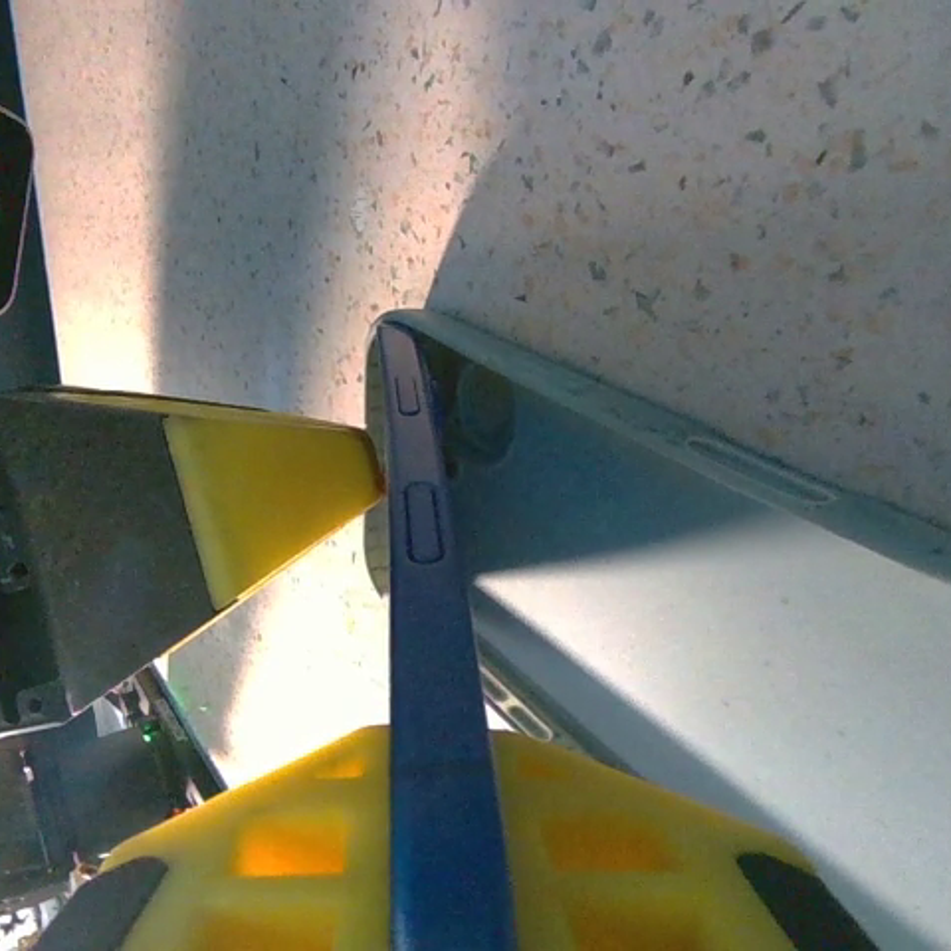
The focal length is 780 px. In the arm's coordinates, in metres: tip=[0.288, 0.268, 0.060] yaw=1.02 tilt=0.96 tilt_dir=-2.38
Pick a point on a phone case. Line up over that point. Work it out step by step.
Phone case: pixel (734, 634)
Spot straight below the gripper: (704, 658)
Error right in the image ≈ 0.004 m
Error up in the image ≈ 0.006 m
Image right, in the arm's axes = (cos(yaw), sin(yaw)) = (cos(1.02), sin(1.02)) = (0.523, 0.852)
Image up, in the arm's axes = (-sin(yaw), cos(yaw)) = (-0.852, 0.523)
Move = error right × image right + error up × image up = 0.004 × (0.523, 0.852) + 0.006 × (-0.852, 0.523) = (-0.003, 0.007) m
New position = tip + move = (0.288, 0.268) + (-0.003, 0.007) = (0.285, 0.275) m
Length of the move = √((-0.003)² + 0.007²) = 0.008 m
Already lined up (within 0.02 m)? 0.008 < 0.02, so yes
